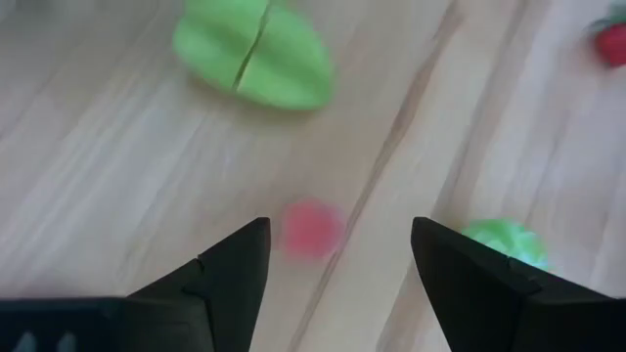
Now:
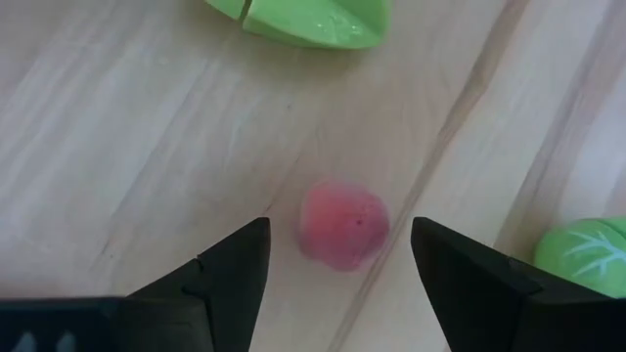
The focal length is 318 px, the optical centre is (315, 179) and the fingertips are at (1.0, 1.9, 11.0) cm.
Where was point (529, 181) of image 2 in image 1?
[444, 192]
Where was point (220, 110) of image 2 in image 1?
[215, 150]
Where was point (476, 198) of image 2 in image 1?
[406, 205]
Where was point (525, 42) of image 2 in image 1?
[433, 98]
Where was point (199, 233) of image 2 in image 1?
[201, 238]
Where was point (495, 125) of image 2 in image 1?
[415, 157]
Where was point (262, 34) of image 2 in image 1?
[246, 97]
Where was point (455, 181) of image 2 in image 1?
[390, 194]
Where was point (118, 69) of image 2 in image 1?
[140, 122]
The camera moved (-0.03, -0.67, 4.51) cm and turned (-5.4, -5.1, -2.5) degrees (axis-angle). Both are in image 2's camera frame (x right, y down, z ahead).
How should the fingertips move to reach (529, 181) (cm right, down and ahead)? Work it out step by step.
Same point in image 1: (444, 192)
Lens distortion: small
With the camera's turn undone = (444, 192) rotated by (5.4, 5.1, 2.5) degrees = (478, 168)
Shift in x = 478 - 529 = -51 px
Pixels from centre = 478 - 315 = 163 px
Depth = (focal length * move right - pixels from centre * move ahead) / shift = (318 * (-0.03) - 163 * 4.51) / (-51) = (-9.54 - 735.13) / (-51) = -744.67 / (-51) = 14.6 cm
Right of the camera ≈ 10.0 cm
Down from the camera ≈ 0.1 cm
From the fingertips = (right, down, depth) - fingertips = (10.0, 0.1, 14.6) - (1.0, 1.9, 11.0) = (9.0, -1.8, 3.6) cm
Would the fingertips close on that exact spot? no
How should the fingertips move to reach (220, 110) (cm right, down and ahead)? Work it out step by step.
Same point in image 1: (215, 150)
Lens distortion: small
With the camera's turn undone = (215, 150) rotated by (5.4, 5.1, 2.5) degrees = (246, 117)
Shift in x = 246 - 220 = 26 px
Pixels from centre = 246 - 315 = -69 px
Depth = (focal length * move right - pixels from centre * move ahead) / shift = (318 * (-0.03) - (-69) * 4.51) / 26 = (-9.54 - (-311.19)) / 26 = 301.65 / 26 = 11.6 cm
Right of the camera = (x - centre x) * depth / focal length = (220 - 315) * 11.6 / 318 = -3.5 cm
Down from the camera = (y - centre y) * depth / focal length = (110 - 179) * 11.6 / 318 = -2.5 cm
From the fingertips = (right, down, depth) - fingertips = (-3.5, -2.5, 11.6) - (1.0, 1.9, 11.0) = (-4.5, -4.4, 0.6) cm
Would the fingertips close on that exact spot? no
